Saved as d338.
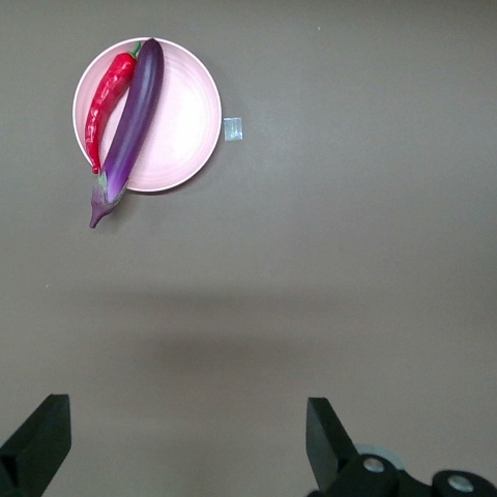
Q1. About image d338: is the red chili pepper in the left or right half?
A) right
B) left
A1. B

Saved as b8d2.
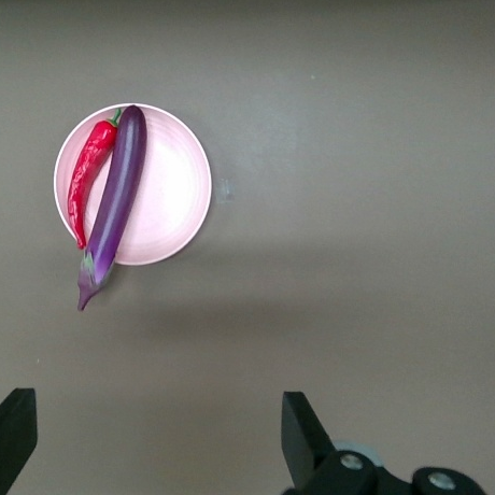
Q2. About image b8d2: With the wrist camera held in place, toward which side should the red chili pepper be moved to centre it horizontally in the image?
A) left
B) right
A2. B

